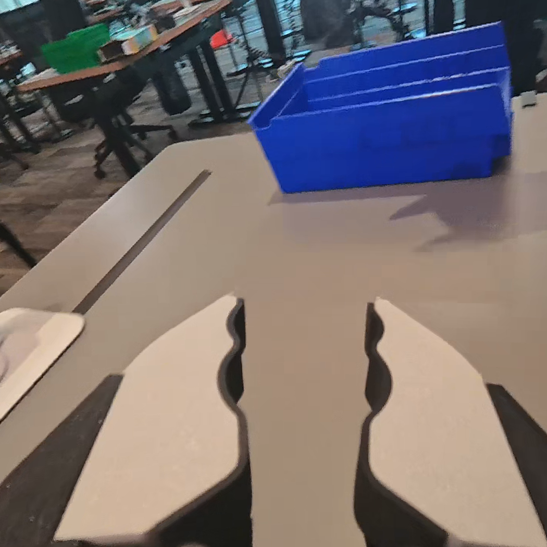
Operator: Say which is nearer to the lens: the blue box at x=387, y=137 or the grey table at x=484, y=321.
Robot: grey table
Operator: Estimate how far the grey table at x=484, y=321 lies from the blue box at x=387, y=137 in the physical scene. I need it in millimeters.
Robot: 254
Operator: Tell me: the surface at x=115, y=111 or the surface at x=127, y=448, which is nearer the camera?
Robot: surface at x=127, y=448
Operator: In the actual world, the surface at x=55, y=543 is how far from the surface at x=303, y=11 in millimeters?
Robot: 5017
